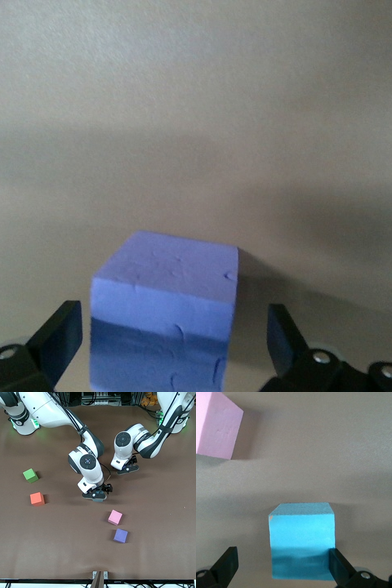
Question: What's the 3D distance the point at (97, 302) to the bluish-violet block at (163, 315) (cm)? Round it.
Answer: 3

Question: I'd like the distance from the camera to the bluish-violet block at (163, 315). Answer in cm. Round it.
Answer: 13

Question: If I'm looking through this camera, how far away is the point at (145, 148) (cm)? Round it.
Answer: 17

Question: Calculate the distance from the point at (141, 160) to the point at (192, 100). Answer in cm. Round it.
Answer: 4

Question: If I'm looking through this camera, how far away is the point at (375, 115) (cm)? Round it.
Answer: 15

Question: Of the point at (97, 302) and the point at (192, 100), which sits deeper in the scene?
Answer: point at (192, 100)

